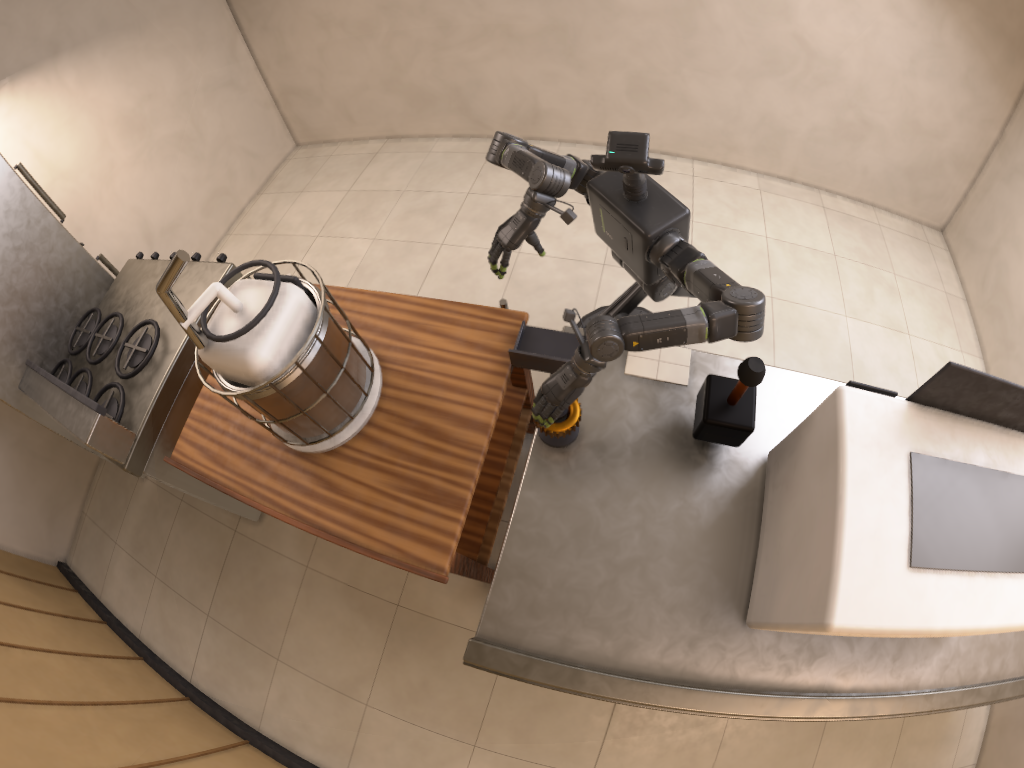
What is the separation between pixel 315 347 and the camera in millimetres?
996

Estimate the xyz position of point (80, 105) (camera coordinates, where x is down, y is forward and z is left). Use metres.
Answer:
(-1.748, 1.564, 2.708)

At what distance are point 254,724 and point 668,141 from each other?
14.194ft

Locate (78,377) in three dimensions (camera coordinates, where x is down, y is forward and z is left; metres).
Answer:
(-0.031, 1.478, 2.044)

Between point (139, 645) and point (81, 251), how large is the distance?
2178 mm

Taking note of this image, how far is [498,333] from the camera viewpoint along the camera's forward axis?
1345 mm

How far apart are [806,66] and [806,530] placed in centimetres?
282.5

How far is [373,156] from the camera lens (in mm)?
3360

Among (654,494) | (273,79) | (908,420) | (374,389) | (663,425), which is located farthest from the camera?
(273,79)

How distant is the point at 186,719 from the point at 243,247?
3.205m

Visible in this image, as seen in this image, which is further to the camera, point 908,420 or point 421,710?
point 421,710

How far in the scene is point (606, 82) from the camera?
2564 mm

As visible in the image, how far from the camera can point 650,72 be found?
2397 mm

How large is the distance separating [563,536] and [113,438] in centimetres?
152.2

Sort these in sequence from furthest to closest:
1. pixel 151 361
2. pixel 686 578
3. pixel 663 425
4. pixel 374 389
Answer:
pixel 151 361 > pixel 374 389 > pixel 663 425 > pixel 686 578

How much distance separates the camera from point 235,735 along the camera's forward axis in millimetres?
1440

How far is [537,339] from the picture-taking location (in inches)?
51.37

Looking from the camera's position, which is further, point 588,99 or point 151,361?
point 588,99

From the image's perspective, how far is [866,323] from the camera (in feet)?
6.990

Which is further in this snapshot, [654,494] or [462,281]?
[462,281]

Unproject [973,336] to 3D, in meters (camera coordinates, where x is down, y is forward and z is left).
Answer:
(-0.322, 1.972, -3.130)

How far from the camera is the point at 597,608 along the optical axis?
96.0 centimetres

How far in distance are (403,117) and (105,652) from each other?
4.193 metres
